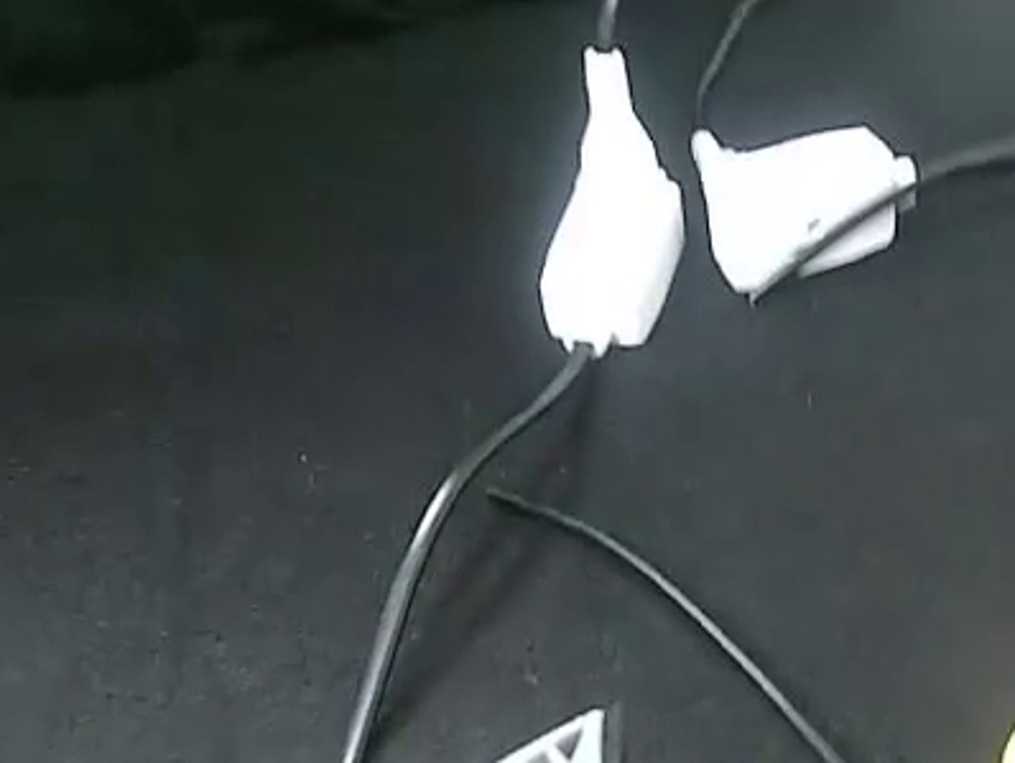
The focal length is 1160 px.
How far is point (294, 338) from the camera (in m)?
0.318
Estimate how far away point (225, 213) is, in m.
0.352
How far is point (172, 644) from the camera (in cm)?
26.3
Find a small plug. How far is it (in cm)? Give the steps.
Position in the image: (618, 241)
Edges: (572, 195), (682, 217)
Size in pixels = sqrt((682 - 572)^2 + (217 - 195)^2) = 112 px
True size ≈ 3.0 cm
Depth = focal length * true size / size in pixels = 1160 * 3.0 / 112 = 31.1 cm
